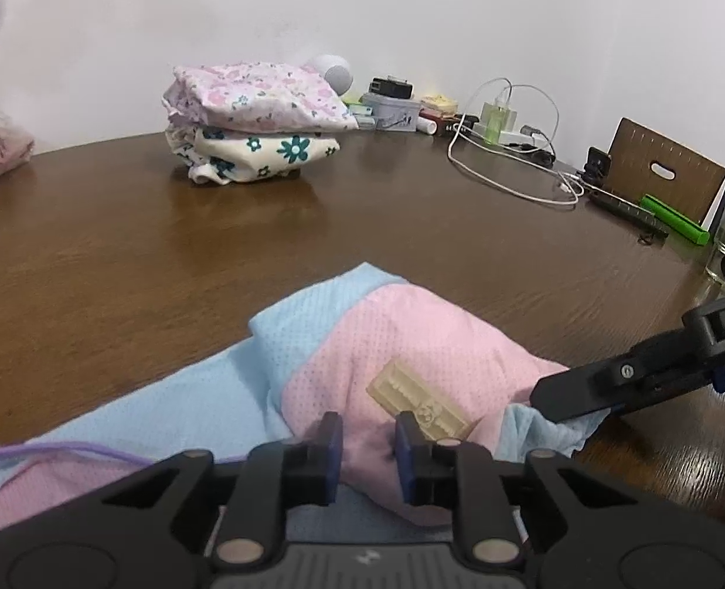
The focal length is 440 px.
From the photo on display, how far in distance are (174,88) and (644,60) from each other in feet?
5.087

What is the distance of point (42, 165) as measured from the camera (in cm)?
41.4

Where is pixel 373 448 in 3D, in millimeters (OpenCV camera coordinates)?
(4, 58, 157)

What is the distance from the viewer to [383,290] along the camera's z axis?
0.660 feet

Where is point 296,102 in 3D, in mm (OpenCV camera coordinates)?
(-63, -185, 388)

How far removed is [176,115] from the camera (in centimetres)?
36.8

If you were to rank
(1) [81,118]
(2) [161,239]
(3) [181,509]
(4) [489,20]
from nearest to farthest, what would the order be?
(3) [181,509] → (2) [161,239] → (1) [81,118] → (4) [489,20]

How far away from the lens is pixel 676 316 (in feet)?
1.175

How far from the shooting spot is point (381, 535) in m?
0.139

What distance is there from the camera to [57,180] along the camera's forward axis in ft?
1.245

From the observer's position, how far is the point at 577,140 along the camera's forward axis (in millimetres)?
1369

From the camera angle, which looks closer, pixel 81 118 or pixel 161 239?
pixel 161 239

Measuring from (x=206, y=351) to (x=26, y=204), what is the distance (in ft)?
0.967

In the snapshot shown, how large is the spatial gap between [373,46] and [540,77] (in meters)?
0.661

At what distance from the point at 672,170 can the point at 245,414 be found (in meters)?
1.414

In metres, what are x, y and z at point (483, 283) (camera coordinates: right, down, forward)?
(0.093, -0.009, 0.325)

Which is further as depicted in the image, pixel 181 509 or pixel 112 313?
pixel 112 313

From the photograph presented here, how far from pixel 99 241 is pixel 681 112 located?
1.714m

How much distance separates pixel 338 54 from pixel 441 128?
0.865ft

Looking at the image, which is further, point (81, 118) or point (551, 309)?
point (81, 118)

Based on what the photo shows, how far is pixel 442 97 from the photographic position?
90.6 centimetres

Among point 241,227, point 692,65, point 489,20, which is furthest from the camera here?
point 692,65

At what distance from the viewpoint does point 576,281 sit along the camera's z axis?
0.369 meters
